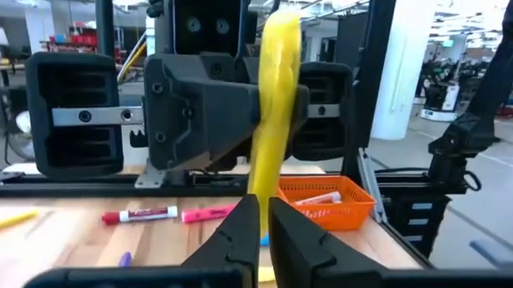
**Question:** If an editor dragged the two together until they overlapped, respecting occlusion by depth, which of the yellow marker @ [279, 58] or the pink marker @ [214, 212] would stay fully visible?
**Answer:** the yellow marker

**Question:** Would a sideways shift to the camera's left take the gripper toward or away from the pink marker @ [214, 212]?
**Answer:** toward

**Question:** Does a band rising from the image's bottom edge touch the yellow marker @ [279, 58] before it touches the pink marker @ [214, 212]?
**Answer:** no

